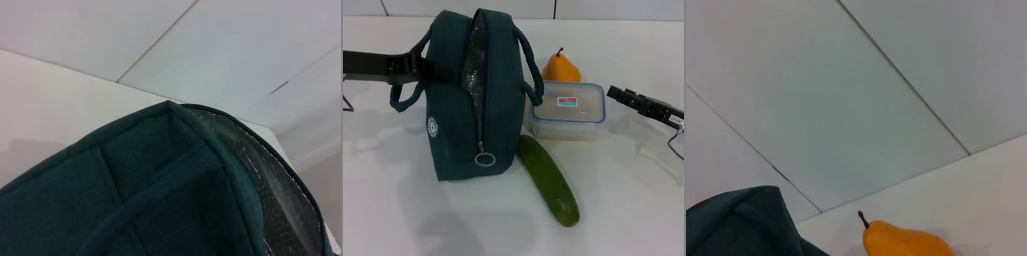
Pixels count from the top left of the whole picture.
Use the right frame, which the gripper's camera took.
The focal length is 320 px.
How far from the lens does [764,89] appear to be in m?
0.536

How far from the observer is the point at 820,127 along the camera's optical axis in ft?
1.762

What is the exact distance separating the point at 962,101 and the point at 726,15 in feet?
1.173

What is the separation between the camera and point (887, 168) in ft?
1.735

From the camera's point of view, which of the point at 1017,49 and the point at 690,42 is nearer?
the point at 1017,49

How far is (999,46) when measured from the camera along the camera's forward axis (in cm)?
35.9

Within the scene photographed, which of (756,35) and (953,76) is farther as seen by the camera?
(756,35)

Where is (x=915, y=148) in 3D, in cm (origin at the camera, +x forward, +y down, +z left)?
(48.2, 2.9, -8.2)

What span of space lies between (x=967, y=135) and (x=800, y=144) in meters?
0.294

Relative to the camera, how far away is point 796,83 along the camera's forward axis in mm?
500

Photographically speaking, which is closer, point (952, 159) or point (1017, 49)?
point (1017, 49)

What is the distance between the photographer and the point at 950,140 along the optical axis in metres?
0.451

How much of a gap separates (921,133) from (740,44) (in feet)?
1.003

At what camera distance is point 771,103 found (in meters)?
0.550

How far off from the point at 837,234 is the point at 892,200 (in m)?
0.130

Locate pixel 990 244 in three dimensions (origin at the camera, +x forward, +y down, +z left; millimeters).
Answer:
(331, 117, -132)

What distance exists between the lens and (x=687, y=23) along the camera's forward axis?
51.8 centimetres
